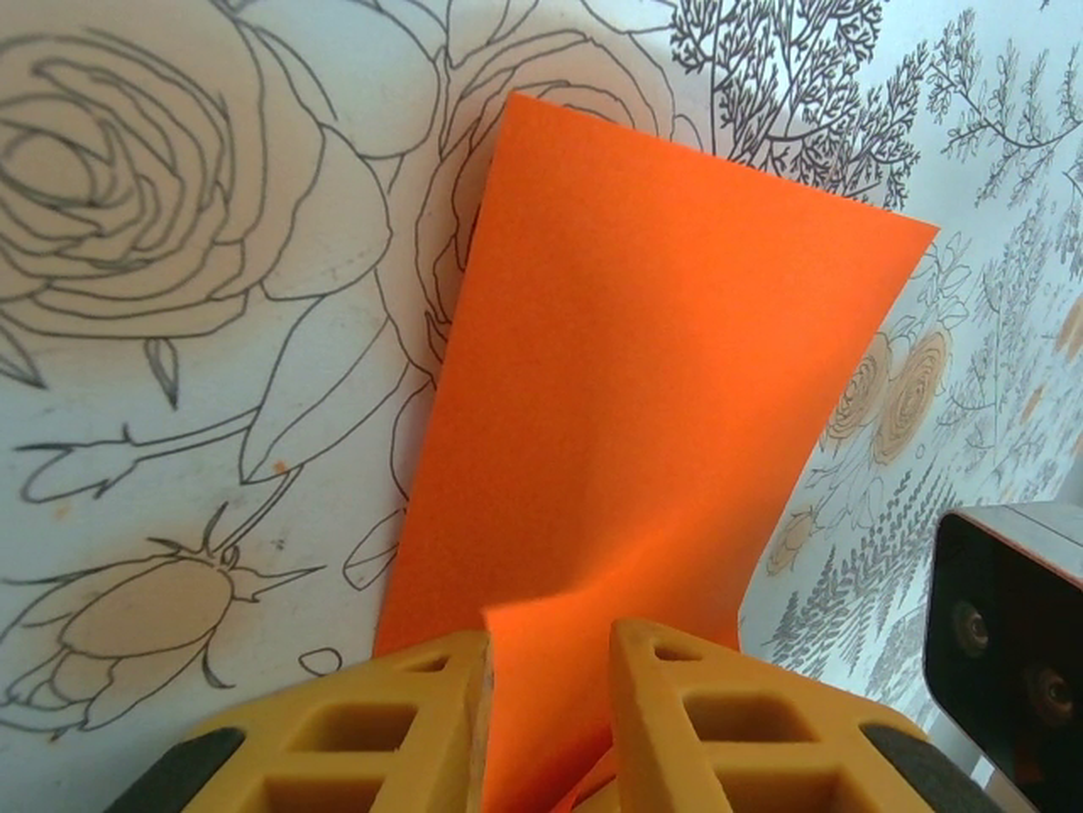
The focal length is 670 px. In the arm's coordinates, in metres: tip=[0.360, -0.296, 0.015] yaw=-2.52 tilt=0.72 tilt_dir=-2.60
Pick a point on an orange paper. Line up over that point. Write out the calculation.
Orange paper: at (667, 317)
Where the gripper would land: (522, 632)
Gap right in the image ≈ 0.024 m
Gap up in the image ≈ 0.043 m
Image right, in the arm's axes = (cos(yaw), sin(yaw)) = (cos(-2.52), sin(-2.52)) = (-0.813, -0.582)
Image up, in the arm's axes = (-sin(yaw), cos(yaw)) = (0.582, -0.813)
Move = gap right * image right + gap up * image up = 0.024 * (-0.813, -0.582) + 0.043 * (0.582, -0.813) = (0.006, -0.049) m
Goal = tip + move = (0.360, -0.296) + (0.006, -0.049) = (0.366, -0.345) m
Distance to move = sqrt(0.006^2 + (-0.049)^2) = 0.049 m
Lined up to begin with (within 0.02 m)? 0.049 >= 0.02, so no
